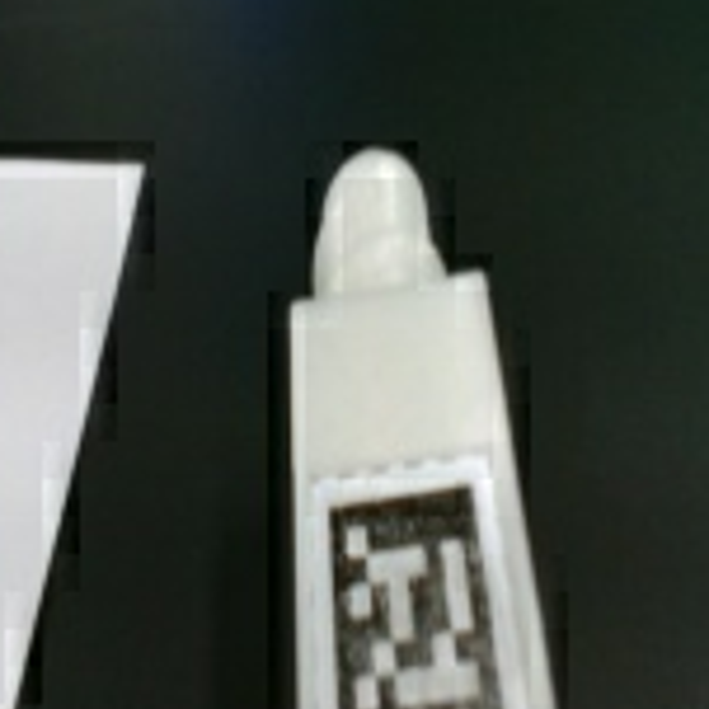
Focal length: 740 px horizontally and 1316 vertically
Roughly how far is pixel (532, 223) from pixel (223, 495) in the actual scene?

0.075 m.

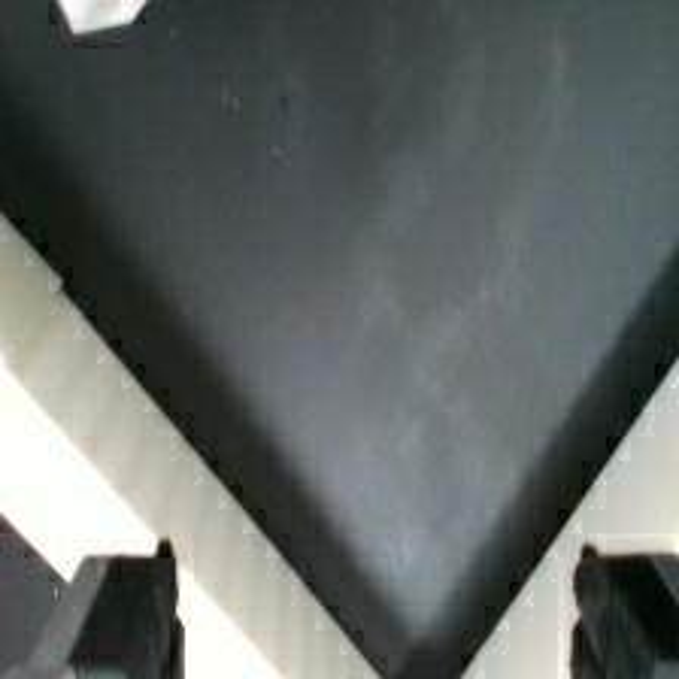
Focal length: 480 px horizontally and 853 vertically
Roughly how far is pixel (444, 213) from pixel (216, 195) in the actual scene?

0.064 m.

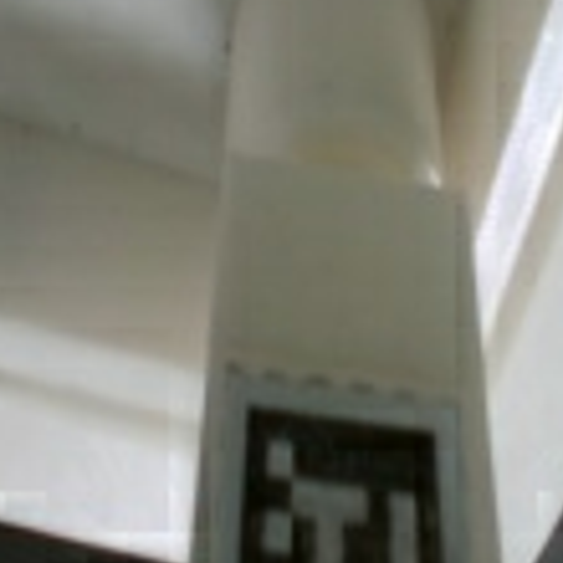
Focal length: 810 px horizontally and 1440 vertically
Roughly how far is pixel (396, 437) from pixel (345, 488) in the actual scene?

0.007 m.

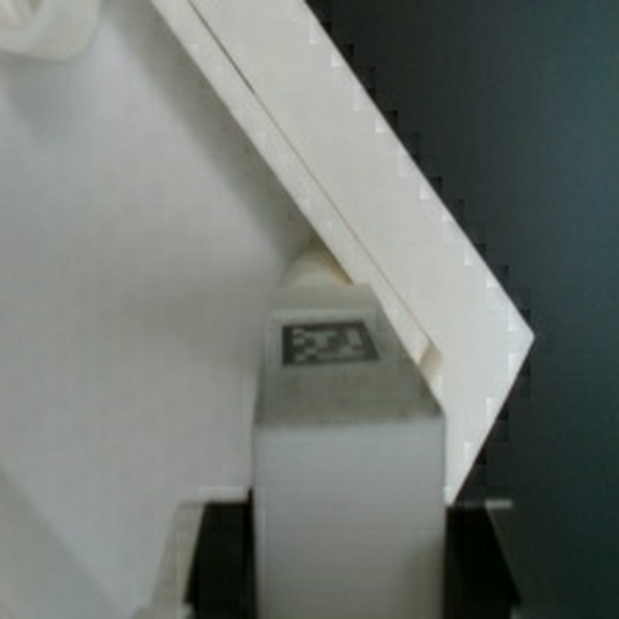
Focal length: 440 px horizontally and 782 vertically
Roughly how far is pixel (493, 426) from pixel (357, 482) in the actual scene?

0.119 m.

